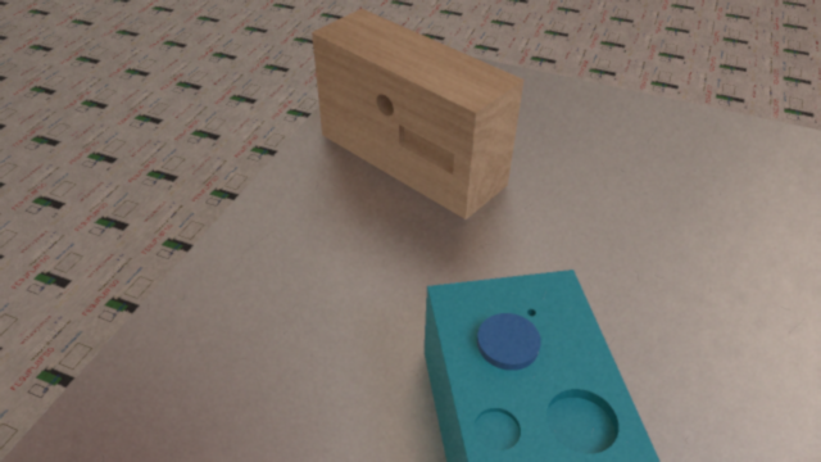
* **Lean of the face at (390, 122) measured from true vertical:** 1 degree
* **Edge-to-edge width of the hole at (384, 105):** 2.1 cm
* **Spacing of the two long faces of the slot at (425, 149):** 2.2 cm
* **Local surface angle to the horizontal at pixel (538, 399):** 0 degrees
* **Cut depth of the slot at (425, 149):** 0.7 cm
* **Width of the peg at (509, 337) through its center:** 3.8 cm
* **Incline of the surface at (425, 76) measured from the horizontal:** 0 degrees
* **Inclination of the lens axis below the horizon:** 45 degrees
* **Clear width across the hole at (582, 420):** 4.0 cm
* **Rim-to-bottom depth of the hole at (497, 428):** 0.4 cm
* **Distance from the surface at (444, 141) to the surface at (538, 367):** 23.0 cm
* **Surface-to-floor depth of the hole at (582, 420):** 0.9 cm
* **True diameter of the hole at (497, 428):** 2.6 cm
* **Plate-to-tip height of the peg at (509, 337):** 0.6 cm
